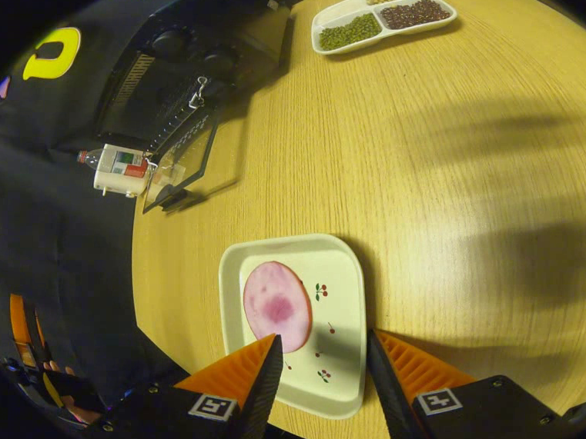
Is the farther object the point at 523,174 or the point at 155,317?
the point at 155,317

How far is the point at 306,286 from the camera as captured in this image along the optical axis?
0.542 feet

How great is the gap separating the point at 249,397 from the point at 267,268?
0.122 meters

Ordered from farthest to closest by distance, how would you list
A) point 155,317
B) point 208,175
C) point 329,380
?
point 155,317, point 208,175, point 329,380

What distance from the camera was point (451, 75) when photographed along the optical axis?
11.8cm

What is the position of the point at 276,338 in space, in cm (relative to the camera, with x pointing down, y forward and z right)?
(8.1, 13.2, -1.2)

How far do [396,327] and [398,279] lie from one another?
0.109 ft

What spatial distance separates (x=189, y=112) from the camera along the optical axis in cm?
26.9

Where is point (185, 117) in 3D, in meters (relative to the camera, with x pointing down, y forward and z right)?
(-0.154, 0.278, -0.144)

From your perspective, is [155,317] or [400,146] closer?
[400,146]

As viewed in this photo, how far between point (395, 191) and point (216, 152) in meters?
0.262

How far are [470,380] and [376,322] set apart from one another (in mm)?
75

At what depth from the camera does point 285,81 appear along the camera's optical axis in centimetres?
24.7

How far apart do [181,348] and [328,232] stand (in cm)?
37.1

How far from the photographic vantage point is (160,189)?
1.122 ft

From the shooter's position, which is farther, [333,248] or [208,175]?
[208,175]

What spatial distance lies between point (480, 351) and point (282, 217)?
0.181 metres

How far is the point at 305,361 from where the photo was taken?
15.6 cm

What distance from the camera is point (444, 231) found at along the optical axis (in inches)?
4.53

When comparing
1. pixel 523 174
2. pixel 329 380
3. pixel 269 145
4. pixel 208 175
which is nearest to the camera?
pixel 523 174

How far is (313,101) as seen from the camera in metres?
0.207

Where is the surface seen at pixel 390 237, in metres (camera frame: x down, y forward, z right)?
(0.012, 0.137, 0.057)

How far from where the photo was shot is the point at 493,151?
9.9 centimetres
